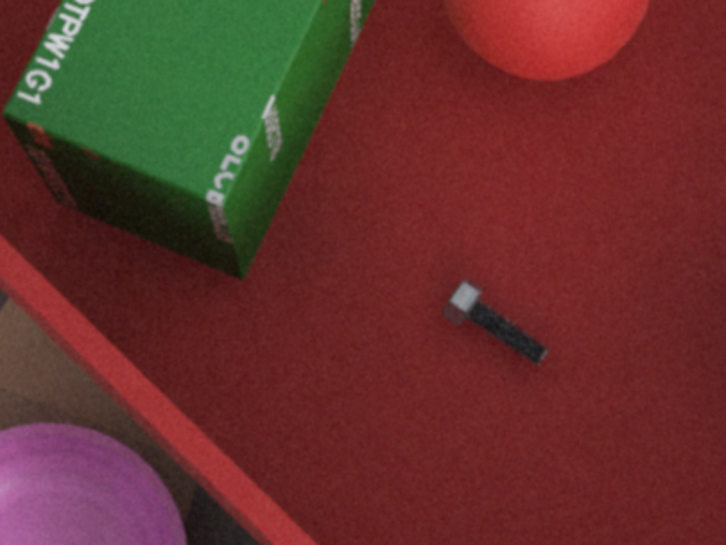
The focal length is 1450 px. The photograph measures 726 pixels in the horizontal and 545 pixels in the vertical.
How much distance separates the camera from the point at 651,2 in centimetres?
46.9

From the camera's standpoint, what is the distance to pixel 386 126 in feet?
1.500

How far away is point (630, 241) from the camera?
448mm

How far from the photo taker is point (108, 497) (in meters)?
0.423

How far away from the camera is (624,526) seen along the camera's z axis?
424mm

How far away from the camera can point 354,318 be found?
44.1 cm

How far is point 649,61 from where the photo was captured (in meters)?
0.464
